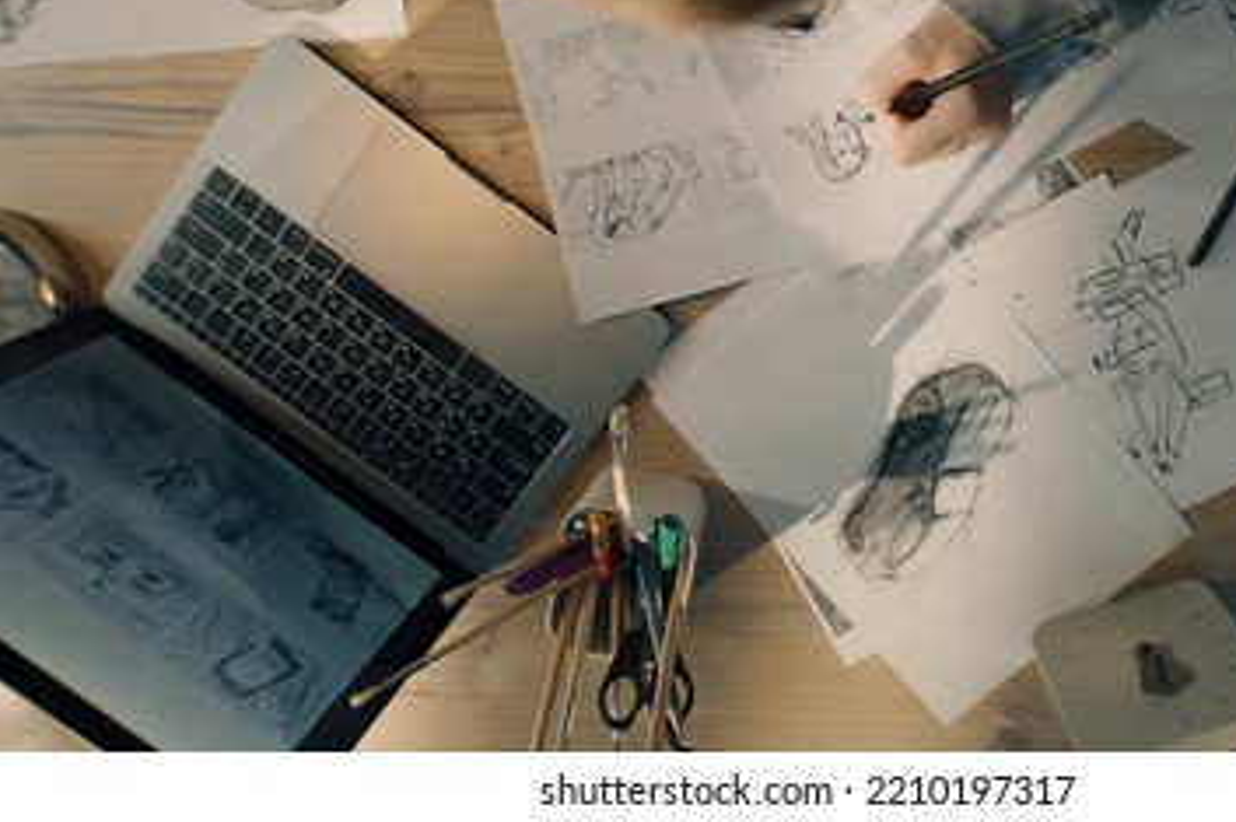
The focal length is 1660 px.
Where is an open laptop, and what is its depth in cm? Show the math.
Position in the image: (379, 306)
Edges: (197, 152), (568, 466)
Apparent size = sqrt((568 - 197)^2 + (466 - 152)^2) = 486 px
Actual size ≈ 30.4 cm
Distance = focal length * actual size / apparent size = 1660 * 30.4 / 486 = 103.8 cm
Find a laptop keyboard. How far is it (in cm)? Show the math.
Position in the image: (351, 355)
Edges: (176, 225), (523, 484)
Apparent size = sqrt((523 - 176)^2 + (484 - 225)^2) = 433 px
Actual size ≈ 27.0 cm
Distance = focal length * actual size / apparent size = 1660 * 27.0 / 433 = 103.5 cm
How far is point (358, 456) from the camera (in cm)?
104.1
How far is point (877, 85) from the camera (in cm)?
101.2
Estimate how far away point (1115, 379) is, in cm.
103.8
